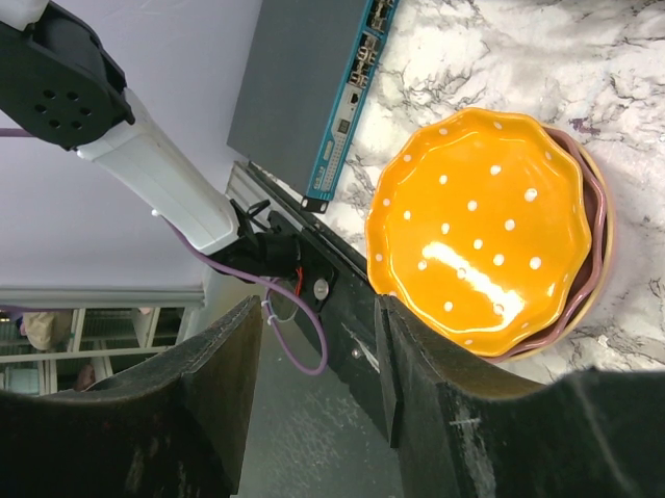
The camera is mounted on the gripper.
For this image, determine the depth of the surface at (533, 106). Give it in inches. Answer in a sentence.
The distance between the lens and the surface at (533, 106) is 13.6 in.
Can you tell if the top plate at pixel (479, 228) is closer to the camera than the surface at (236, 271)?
yes
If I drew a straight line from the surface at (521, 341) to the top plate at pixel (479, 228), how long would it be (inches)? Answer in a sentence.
In the real scene, the surface at (521, 341) and the top plate at pixel (479, 228) are separated by 3.6 in, point to point.
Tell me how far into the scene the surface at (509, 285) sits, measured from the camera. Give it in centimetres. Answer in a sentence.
The surface at (509, 285) appears at a camera distance of 30.2 cm.
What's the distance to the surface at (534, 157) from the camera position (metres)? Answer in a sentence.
Seen from the camera, the surface at (534, 157) lies at a depth of 0.293 m.
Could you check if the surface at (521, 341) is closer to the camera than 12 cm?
no
